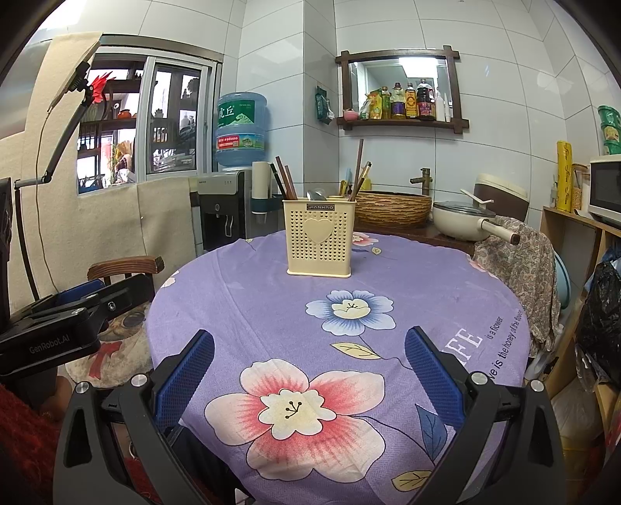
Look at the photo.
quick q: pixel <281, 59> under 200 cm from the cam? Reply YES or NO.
YES.

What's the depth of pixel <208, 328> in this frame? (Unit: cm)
31.2

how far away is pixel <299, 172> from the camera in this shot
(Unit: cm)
112.3

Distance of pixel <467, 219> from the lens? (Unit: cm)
72.7

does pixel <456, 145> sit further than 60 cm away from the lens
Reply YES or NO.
YES.

